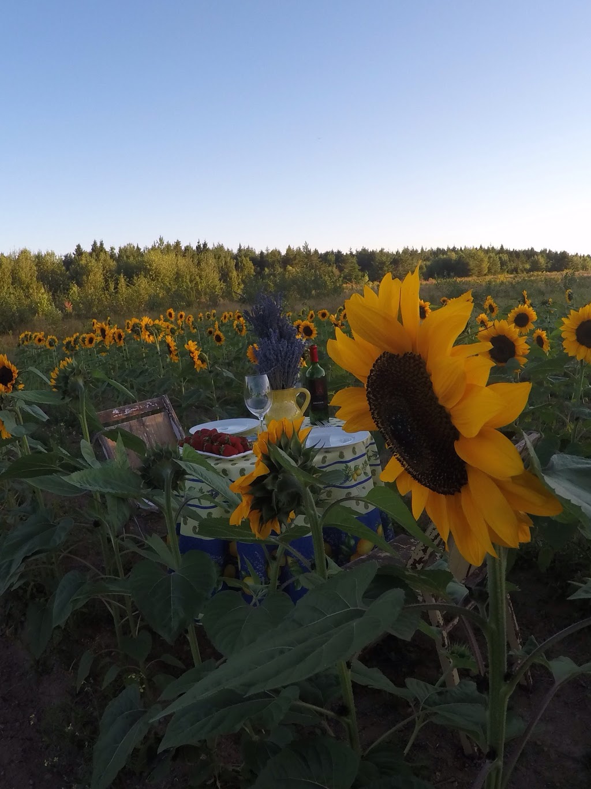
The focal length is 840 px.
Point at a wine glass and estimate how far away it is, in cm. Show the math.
Position in the image: (258, 396)
Endpoints: (255, 376), (261, 431)
Apparent size = sqrt((261 - 255)**2 + (431 - 376)**2) = 55 px
True size ~ 19.1 cm
Distance = focal length * true size / apparent size = 840 * 19.1 / 55 = 291.7 cm
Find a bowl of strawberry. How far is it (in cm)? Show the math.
Position in the image: (217, 443)
Endpoints: (180, 438), (251, 447)
Apparent size = sqrt((251 - 180)**2 + (447 - 438)**2) = 72 px
True size ~ 23.6 cm
Distance = focal length * true size / apparent size = 840 * 23.6 / 72 = 275.3 cm
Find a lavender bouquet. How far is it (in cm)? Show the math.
Position in the image: (275, 341)
Endpoints: (261, 294), (289, 388)
Apparent size = sqrt((289 - 261)**2 + (388 - 294)**2) = 98 px
True size ~ 37.0 cm
Distance = focal length * true size / apparent size = 840 * 37.0 / 98 = 317.1 cm
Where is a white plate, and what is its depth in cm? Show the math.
Position in the image: (228, 426)
Endpoints: (189, 428), (258, 425)
Apparent size = sqrt((258 - 189)**2 + (428 - 425)**2) = 69 px
True size ~ 26.7 cm
Distance = focal length * true size / apparent size = 840 * 26.7 / 69 = 325.0 cm
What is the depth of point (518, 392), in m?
1.361
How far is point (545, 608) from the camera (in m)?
2.871
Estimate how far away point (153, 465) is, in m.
2.010
